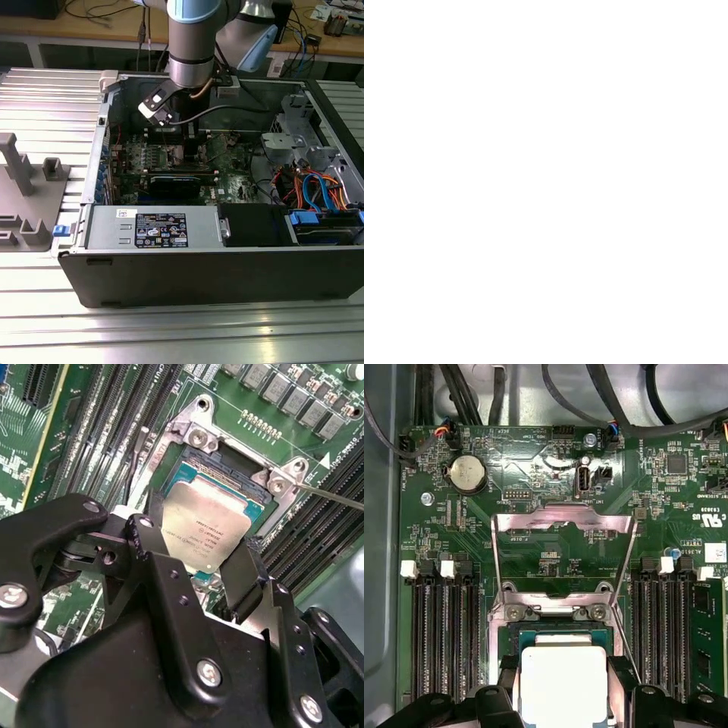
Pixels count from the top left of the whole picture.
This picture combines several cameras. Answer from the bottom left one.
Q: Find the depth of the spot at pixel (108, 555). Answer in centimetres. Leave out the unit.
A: 10.6
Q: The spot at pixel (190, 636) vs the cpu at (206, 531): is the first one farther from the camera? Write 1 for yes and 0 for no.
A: 0
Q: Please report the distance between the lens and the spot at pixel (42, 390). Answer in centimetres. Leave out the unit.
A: 12.5
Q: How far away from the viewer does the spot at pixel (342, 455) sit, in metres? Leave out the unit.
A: 0.146
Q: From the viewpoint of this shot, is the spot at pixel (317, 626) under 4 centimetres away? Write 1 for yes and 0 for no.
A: 0
